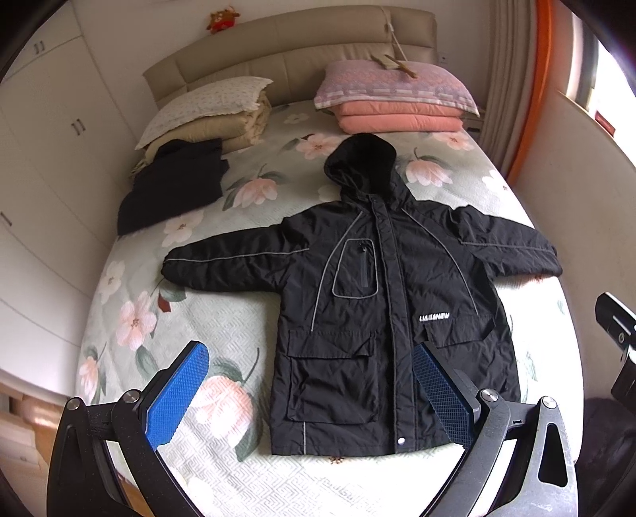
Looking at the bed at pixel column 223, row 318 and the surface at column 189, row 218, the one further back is the surface at column 189, row 218.
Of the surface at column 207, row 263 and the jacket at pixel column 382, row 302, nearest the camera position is the jacket at pixel column 382, row 302.
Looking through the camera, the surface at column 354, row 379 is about eighteen inches away.
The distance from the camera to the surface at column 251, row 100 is thirty-five inches.
